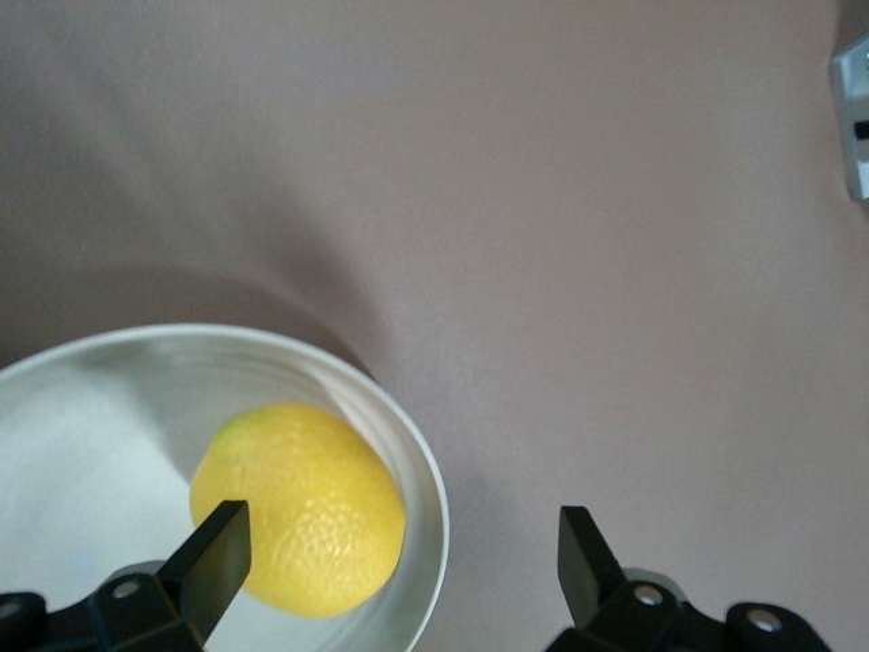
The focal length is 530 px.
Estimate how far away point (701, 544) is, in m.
0.314
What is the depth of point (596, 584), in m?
0.115
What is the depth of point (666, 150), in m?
0.243
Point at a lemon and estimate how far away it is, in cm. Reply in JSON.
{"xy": [300, 510], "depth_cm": 15.4}
